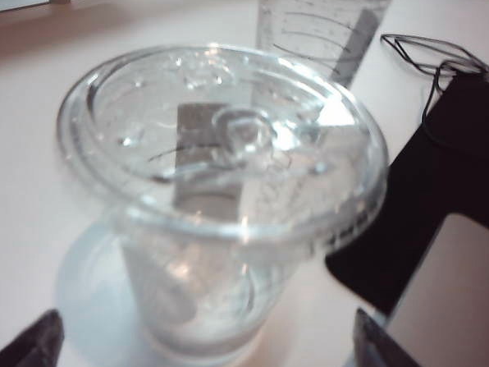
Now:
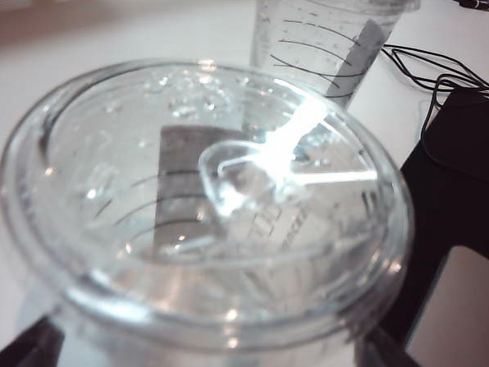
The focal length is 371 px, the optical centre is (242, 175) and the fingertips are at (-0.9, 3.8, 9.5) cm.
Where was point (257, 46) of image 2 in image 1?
[261, 38]
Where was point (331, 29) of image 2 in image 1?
[327, 17]
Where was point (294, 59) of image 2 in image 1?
[295, 47]
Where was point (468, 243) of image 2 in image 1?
[462, 210]
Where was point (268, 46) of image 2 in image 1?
[271, 37]
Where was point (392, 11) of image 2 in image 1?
out of view
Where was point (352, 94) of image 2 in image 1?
[351, 78]
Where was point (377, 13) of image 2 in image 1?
out of view
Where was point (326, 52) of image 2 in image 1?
[323, 40]
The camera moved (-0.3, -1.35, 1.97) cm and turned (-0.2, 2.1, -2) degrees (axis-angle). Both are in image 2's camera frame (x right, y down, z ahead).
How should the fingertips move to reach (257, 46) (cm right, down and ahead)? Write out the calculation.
Match in image 1: (261, 38)
Lens distortion: small
With the camera's turn undone = (261, 38) rotated by (0.2, -2.1, 2) degrees = (252, 37)
Parallax in y = 37 - 46 = -9 px, too small to triangulate
Depth ≈ 24.0 cm
Right of the camera = (x - centre x) * depth / focal length = (257 - 242) * 24.0 / 371 = 1.0 cm
Down from the camera = (y - centre y) * depth / focal length = (46 - 175) * 24.0 / 371 = -8.3 cm
Offset = (right, down, depth) - fingertips = (1.0, -8.3, 24.0) - (-0.9, 3.8, 9.5) = (1.9, -12.1, 14.5) cm
Would the fingertips close on that exact spot? no
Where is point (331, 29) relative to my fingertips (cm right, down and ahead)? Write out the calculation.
Match in image 1: (327, 17)
Lens distortion: small
With the camera's turn undone = (327, 17) rotated by (0.2, -2.1, 2) degrees = (318, 20)
Parallax in x = 318 - 331 = -13 px
Pixels from centre = 318 - 242 = 76 px
Depth = (focal length * move right - pixels from centre * move ahead) / parallax = (371 * (-0.3) - 76 * 1.97) / (-13) = (-111.3 - 149.72) / (-13) = -261.02 / (-13) = 20.1 cm
Right of the camera = (x - centre x) * depth / focal length = (331 - 242) * 20.1 / 371 = 4.8 cm
Down from the camera = (y - centre y) * depth / focal length = (29 - 175) * 20.1 / 371 = -7.9 cm
Offset = (right, down, depth) - fingertips = (4.8, -7.9, 20.1) - (-0.9, 3.8, 9.5) = (5.7, -11.7, 10.6) cm
Would the fingertips close on that exact spot? no
